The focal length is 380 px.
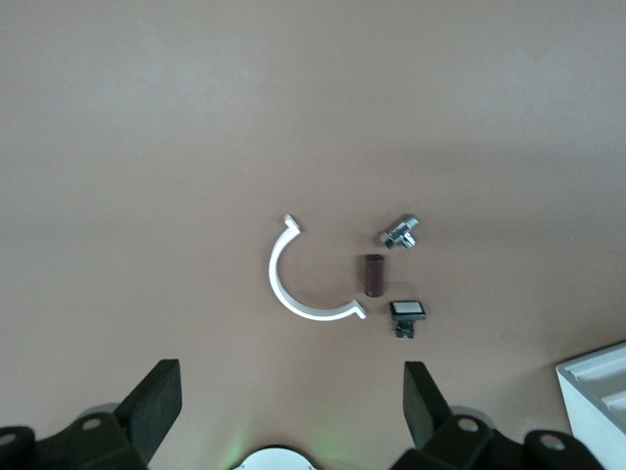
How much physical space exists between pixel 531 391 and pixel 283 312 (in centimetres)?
46.4

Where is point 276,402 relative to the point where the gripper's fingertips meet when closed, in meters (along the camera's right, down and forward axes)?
(-0.061, 0.229, 0.509)

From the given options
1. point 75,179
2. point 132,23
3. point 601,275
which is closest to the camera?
point 132,23

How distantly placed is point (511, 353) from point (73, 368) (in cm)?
75.4

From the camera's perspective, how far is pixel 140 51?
0.50 meters

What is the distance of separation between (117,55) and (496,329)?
0.70 metres

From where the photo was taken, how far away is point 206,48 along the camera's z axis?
0.50m

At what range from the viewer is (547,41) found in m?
0.49

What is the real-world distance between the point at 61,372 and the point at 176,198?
0.39m

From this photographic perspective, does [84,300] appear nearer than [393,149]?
No

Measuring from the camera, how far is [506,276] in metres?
0.60

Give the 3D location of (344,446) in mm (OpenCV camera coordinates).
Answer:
(54, 386, 704)

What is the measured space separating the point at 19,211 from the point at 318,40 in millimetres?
504

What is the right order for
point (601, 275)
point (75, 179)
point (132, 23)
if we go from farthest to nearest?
point (601, 275) → point (75, 179) → point (132, 23)

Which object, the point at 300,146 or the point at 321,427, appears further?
the point at 321,427

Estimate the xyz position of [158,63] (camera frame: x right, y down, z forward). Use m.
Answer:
(-0.210, -0.235, 0.502)

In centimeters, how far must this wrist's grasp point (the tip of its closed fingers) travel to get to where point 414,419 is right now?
5.5

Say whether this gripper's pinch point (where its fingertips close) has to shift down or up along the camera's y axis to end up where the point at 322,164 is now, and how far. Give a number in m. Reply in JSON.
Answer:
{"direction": "up", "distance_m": 0.170}

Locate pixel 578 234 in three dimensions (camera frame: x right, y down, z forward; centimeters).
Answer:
(40.3, -0.7, 57.7)

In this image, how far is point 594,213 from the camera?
1.859 feet

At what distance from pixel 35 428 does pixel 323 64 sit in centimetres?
80.3

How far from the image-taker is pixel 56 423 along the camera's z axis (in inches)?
27.07

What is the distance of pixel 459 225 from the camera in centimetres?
57.2

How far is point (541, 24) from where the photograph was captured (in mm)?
488

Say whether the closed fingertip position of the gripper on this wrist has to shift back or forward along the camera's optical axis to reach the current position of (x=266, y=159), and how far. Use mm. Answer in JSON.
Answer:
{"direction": "forward", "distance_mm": 377}

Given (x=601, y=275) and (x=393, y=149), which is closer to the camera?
(x=393, y=149)

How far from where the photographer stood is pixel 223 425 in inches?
27.12
